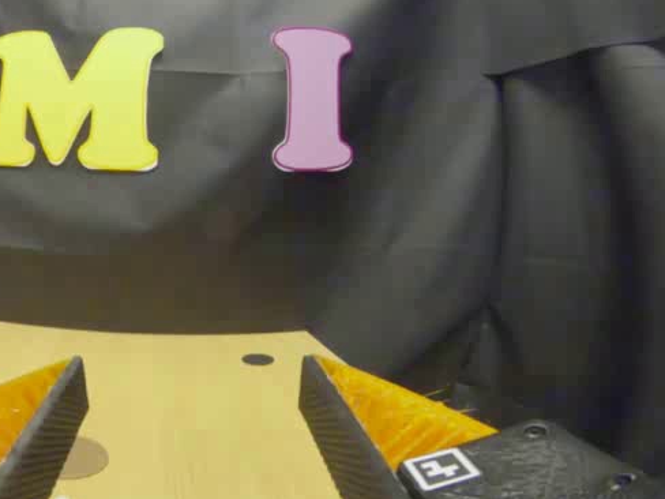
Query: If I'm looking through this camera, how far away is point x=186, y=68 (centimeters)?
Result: 69.5 cm
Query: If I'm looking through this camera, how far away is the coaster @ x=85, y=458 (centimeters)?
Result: 35.7 cm
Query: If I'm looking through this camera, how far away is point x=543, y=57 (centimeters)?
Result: 75.0 cm
